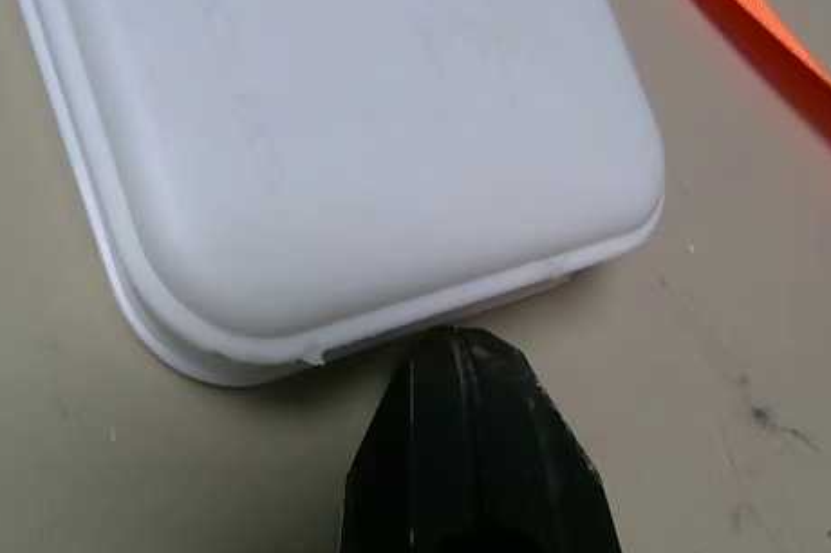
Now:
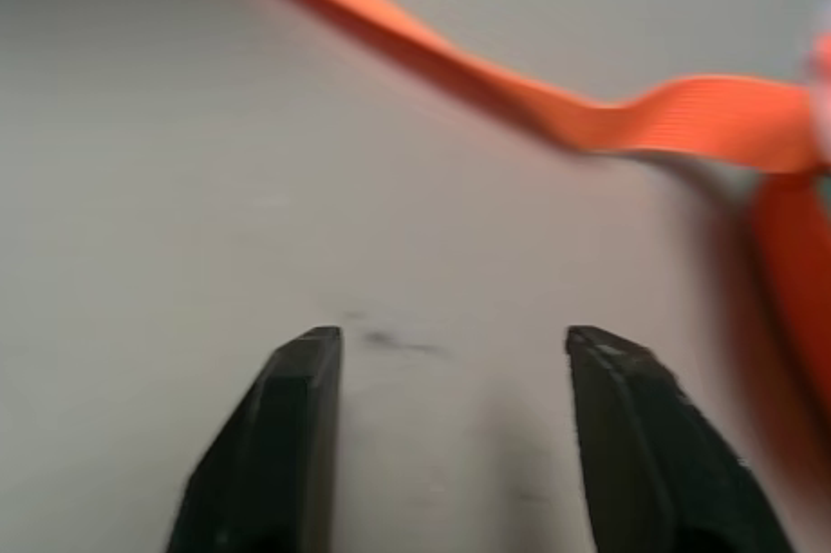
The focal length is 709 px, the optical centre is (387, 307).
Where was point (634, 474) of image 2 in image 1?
on the gripper
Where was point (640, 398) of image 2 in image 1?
on the gripper
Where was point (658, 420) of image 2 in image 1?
on the gripper
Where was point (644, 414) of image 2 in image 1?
on the gripper
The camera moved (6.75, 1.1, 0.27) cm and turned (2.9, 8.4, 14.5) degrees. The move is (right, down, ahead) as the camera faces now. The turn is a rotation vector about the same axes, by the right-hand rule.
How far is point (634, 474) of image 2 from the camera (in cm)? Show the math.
Match in image 1: it moves with the camera, so can't triangulate
Depth by eye ≈ 8.9 cm
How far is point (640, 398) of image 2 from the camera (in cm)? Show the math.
Match in image 1: it moves with the camera, so can't triangulate
Depth by eye ≈ 9.6 cm
